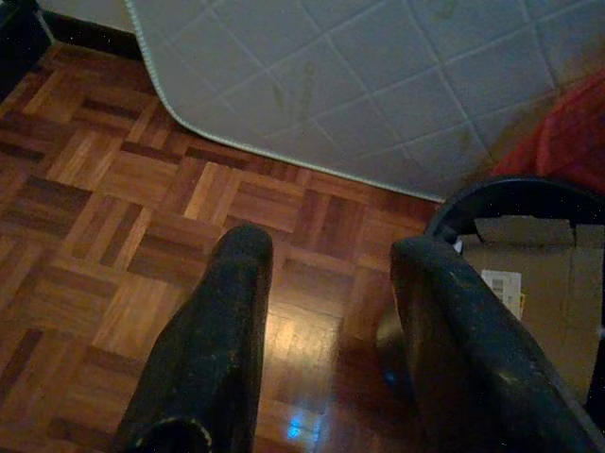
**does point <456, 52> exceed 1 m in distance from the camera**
Nope.

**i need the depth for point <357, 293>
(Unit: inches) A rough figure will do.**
25 in.

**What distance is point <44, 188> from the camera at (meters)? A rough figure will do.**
0.67 m.

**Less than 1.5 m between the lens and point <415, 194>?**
Yep.

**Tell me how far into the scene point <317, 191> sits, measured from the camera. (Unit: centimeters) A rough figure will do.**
71 cm.

